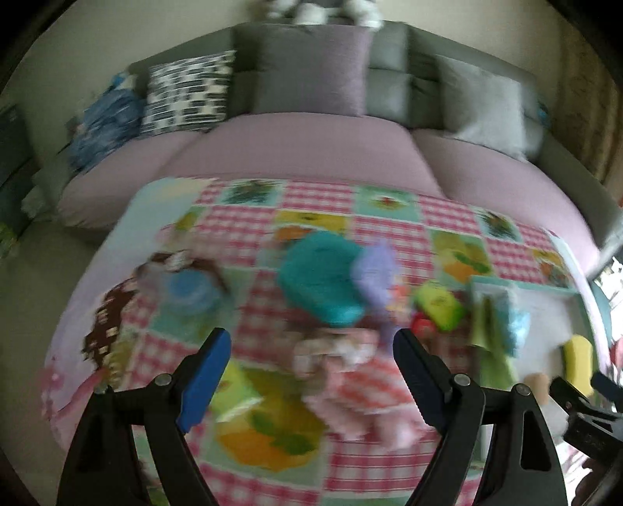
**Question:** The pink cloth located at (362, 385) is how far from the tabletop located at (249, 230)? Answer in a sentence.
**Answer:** The distance is about 26.9 cm.

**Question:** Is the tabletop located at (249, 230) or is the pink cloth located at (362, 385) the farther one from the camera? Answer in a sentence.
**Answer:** It's the tabletop.

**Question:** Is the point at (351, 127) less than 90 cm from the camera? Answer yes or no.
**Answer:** Yes.

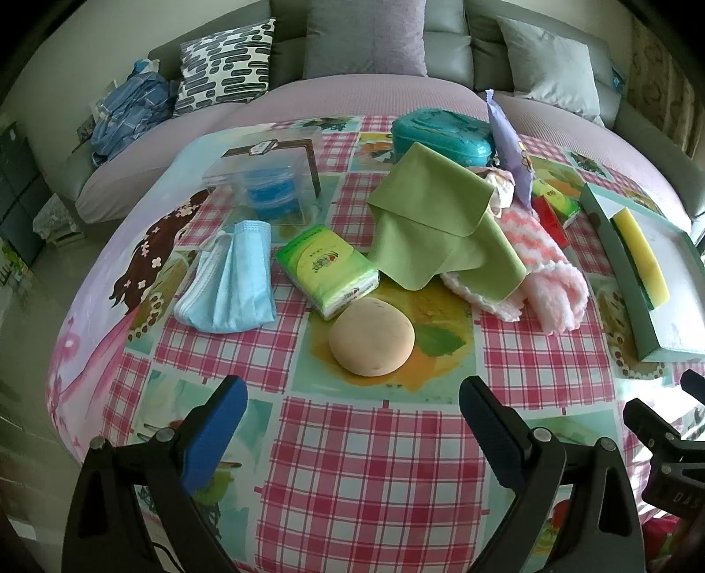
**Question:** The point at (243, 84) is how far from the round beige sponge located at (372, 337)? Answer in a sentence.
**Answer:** The distance is about 101.5 cm.

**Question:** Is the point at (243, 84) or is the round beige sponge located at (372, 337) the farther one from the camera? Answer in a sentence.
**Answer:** It's the point at (243, 84).

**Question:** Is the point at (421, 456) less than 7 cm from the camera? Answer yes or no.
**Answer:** No.

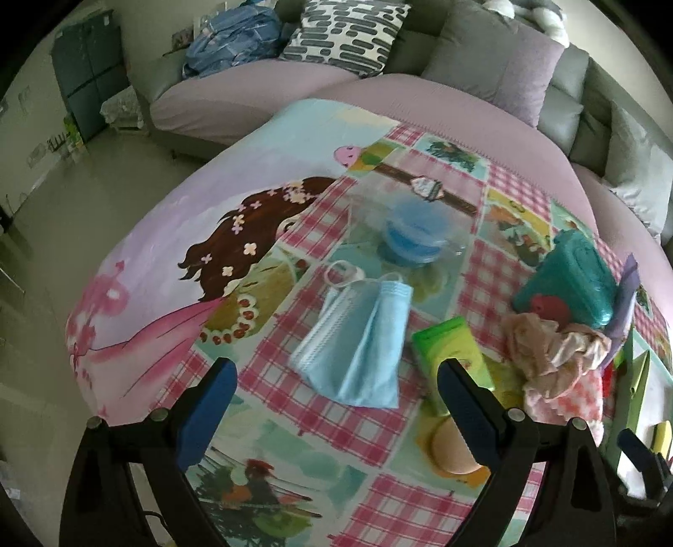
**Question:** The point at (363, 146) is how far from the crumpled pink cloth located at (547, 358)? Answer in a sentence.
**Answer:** The distance is about 33.2 cm.

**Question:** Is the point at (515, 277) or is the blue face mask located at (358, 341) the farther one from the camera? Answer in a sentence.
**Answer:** It's the point at (515, 277).

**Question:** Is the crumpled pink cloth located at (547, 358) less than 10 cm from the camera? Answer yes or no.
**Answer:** No.

